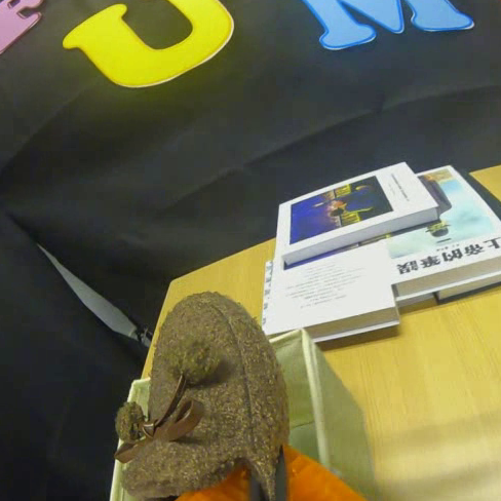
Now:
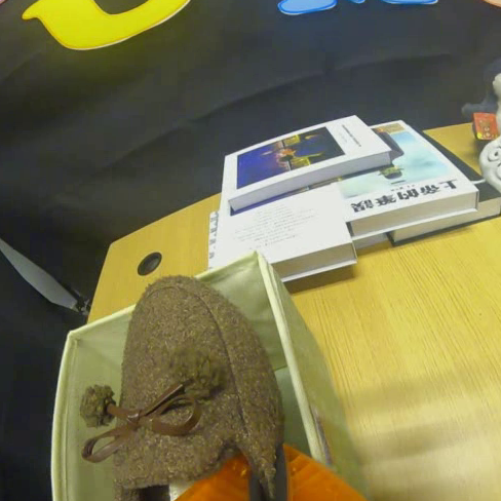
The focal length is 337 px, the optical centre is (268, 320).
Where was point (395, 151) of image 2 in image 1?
[442, 204]
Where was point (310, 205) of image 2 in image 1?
[359, 264]
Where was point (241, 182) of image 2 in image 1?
[294, 236]
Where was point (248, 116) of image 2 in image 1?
[301, 158]
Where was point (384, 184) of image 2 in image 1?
[430, 243]
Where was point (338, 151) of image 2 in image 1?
[387, 206]
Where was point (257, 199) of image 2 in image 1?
[308, 255]
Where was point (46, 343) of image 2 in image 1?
[108, 370]
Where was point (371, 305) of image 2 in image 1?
[411, 364]
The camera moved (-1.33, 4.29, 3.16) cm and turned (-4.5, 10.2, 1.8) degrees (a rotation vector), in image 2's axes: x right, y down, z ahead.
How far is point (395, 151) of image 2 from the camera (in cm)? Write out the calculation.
In image 1: (442, 204)
Lens distortion: too large to triangulate
Depth: about 39.9 cm
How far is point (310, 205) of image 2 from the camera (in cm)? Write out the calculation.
In image 1: (359, 264)
Lens distortion: too large to triangulate
Depth: about 38.7 cm
